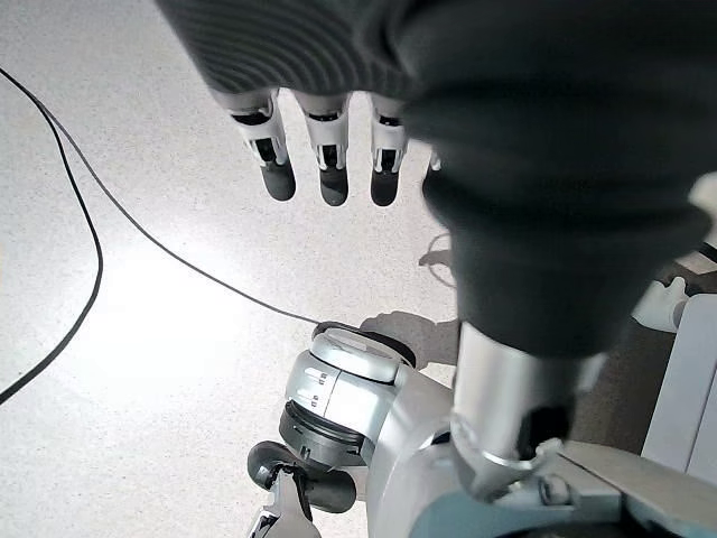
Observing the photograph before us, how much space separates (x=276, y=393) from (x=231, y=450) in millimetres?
123

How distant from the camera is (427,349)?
0.67 meters

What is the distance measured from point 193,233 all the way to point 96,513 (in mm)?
513

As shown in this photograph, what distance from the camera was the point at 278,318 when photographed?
0.64 metres

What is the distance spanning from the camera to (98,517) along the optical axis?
1.934 ft

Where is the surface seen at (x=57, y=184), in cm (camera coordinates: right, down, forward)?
(-53.8, -20.3, 62.6)

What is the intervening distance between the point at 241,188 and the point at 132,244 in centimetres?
22.1

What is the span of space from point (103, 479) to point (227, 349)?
29.9 cm

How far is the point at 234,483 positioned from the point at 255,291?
34.4 centimetres

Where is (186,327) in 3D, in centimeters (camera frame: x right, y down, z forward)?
(-30.4, 5.8, 62.4)

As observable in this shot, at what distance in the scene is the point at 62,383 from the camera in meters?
0.60

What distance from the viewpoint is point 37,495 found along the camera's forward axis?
0.58 meters

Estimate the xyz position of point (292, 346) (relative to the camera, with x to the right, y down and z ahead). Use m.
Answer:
(-0.114, 0.095, 0.640)

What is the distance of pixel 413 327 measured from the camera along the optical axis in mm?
667

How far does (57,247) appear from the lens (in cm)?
61.7

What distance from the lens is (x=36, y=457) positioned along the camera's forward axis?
58.9cm

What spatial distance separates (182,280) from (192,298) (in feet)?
0.12

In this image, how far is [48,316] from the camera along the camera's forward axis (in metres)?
0.61
